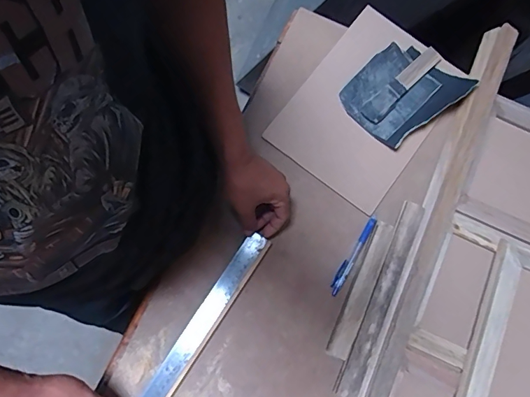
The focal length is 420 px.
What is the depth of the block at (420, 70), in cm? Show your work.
Edges: (400, 84), (436, 51)
Actual size across the line of sight ≈ 8.0 cm
Size in pixels = √((436 - 400)² + (84 - 51)²) = 49 px
Distance from the camera = focal length · actual size / size in pixels = 420 · 8.0 / 49 = 68.6 cm
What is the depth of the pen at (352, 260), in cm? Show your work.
Edges: (373, 217), (331, 294)
Actual size across the line of sight ≈ 13.2 cm
Size in pixels = √((373 - 331)² + (294 - 217)²) = 88 px
Distance from the camera = focal length · actual size / size in pixels = 420 · 13.2 / 88 = 63.0 cm
